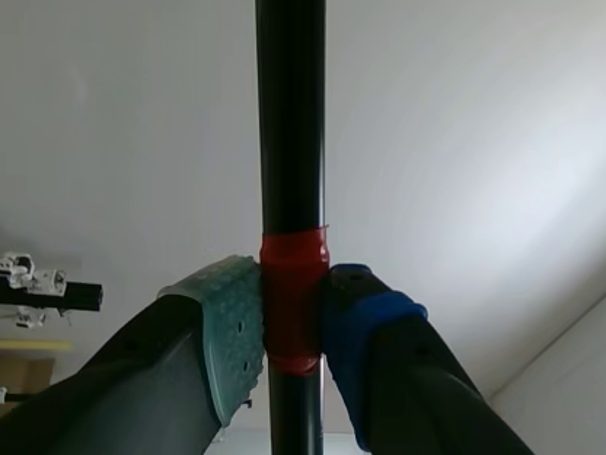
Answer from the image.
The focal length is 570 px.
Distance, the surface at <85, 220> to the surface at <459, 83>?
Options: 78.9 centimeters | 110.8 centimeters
110.8 centimeters
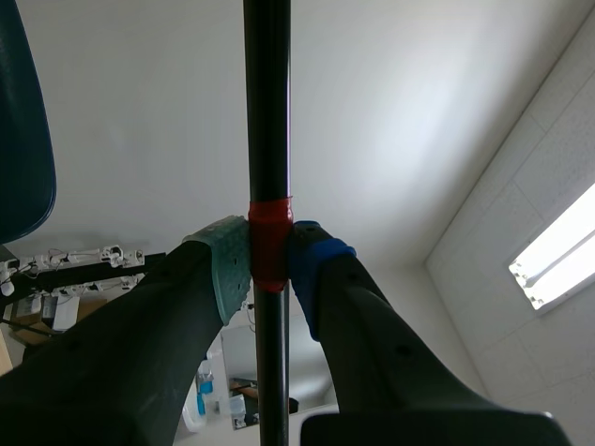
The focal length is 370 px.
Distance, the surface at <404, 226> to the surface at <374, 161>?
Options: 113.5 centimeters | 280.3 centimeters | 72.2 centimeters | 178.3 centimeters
72.2 centimeters
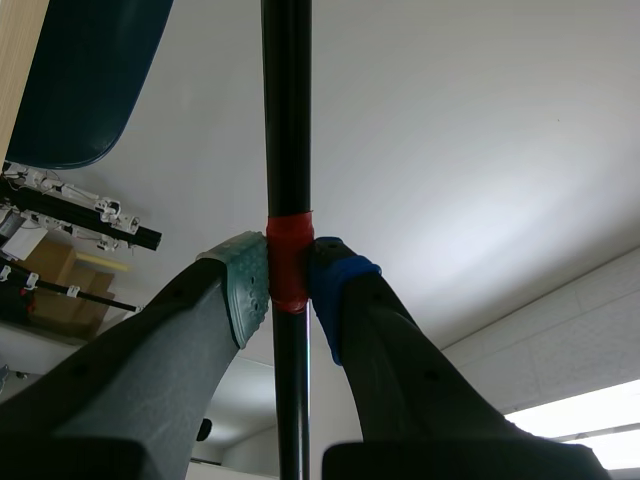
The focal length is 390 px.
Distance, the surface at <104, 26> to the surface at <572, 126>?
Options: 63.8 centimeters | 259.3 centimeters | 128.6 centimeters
128.6 centimeters
